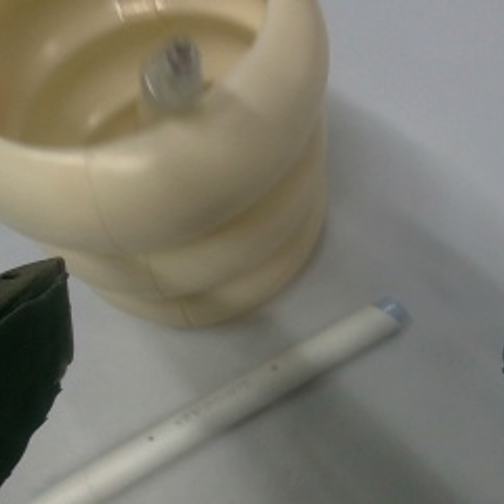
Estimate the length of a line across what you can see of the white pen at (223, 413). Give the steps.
Physical size ≈ 1.3 cm
Edges: (211, 393), (231, 427)
Size in the image = √((231 − 211)² + (427 − 393)²) = 39 px
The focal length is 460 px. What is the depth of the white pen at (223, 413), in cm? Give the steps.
Depth = focal length × physical size ÷ size in the image = 460 × 1.3 ÷ 39 = 15.3 cm
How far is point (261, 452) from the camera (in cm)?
15.5
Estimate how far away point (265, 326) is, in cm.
17.3
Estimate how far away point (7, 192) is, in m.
0.099
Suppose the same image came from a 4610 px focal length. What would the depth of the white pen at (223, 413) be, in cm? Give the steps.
Depth = focal length × physical size ÷ size in the image = 4610 × 1.3 ÷ 39 = 153.7 cm
